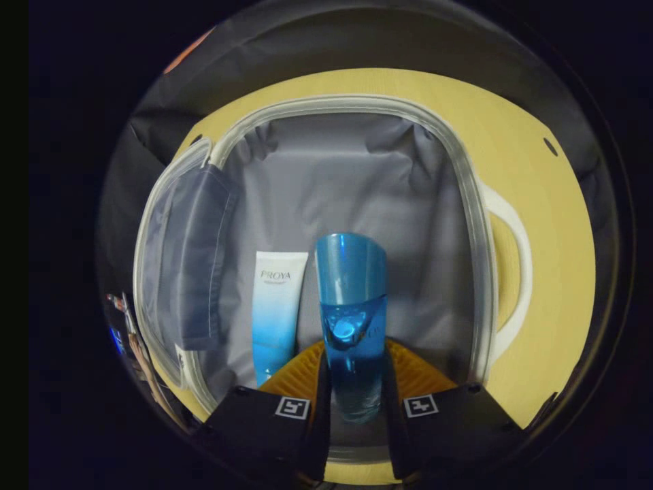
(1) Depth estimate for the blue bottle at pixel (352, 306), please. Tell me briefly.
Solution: 0.101 m.
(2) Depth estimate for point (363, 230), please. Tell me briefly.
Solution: 0.182 m.
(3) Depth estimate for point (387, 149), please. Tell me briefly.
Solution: 0.190 m.
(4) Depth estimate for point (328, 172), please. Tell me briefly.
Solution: 0.209 m.
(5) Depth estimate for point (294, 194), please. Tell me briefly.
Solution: 0.211 m.
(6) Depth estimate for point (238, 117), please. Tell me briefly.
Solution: 0.328 m.
